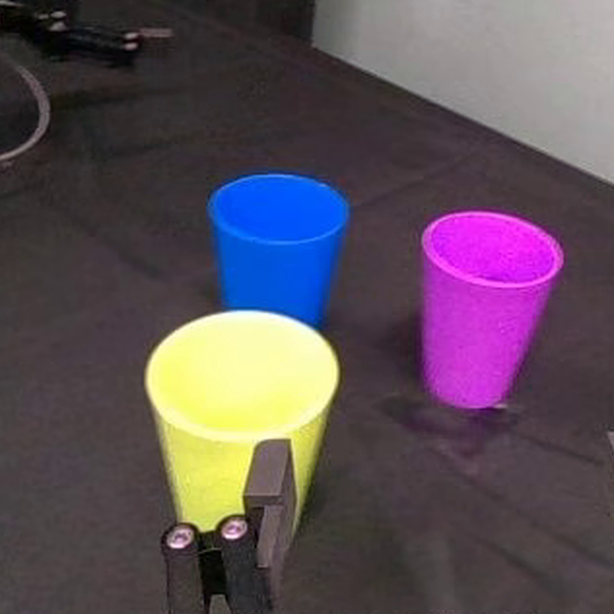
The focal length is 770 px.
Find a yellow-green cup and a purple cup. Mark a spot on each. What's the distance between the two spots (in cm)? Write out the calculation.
Yellow-green cup: pixel (239, 379), depth ~ 30.0 cm
Purple cup: pixel (490, 263), depth ~ 39.2 cm
Difference in the image plane ~ 11.6 cm
Depth difference = 39.2 - 30.0 = 9.2 cm
Total distance = sqrt(difference in the image plane**2 + depth difference**2) = sqrt(11.6**2 + 9.2**2) = 14.8 cm
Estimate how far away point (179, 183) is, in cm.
53.0
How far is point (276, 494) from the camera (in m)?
0.159
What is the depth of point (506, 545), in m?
0.314
